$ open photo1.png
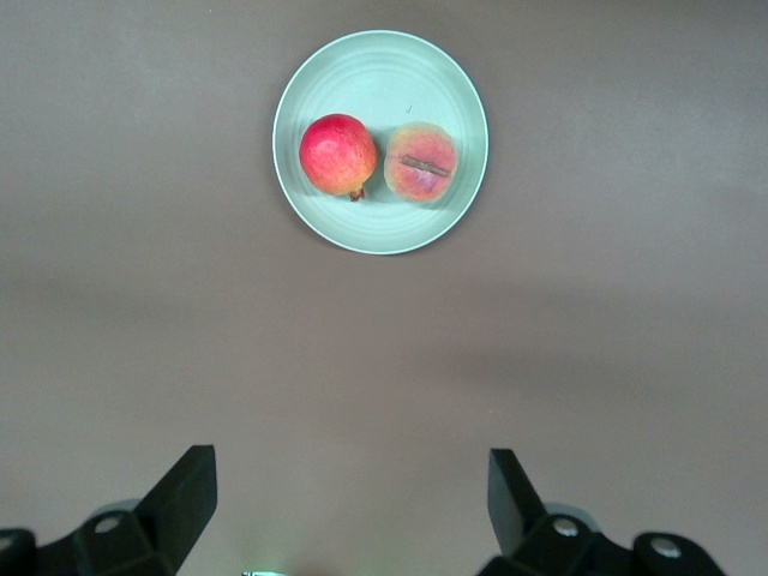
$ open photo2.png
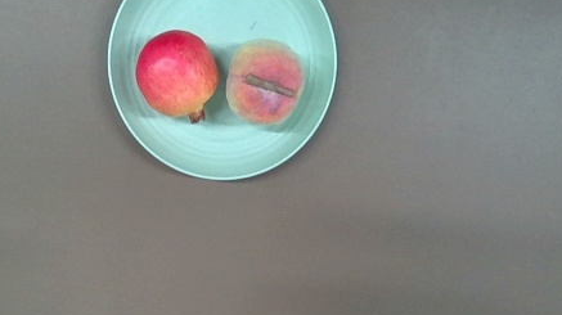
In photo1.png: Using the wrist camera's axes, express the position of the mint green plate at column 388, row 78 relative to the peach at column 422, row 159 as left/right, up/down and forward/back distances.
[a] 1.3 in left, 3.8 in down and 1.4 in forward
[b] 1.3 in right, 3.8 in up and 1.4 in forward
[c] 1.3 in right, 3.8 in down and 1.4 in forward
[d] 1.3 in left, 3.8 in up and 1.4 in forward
d
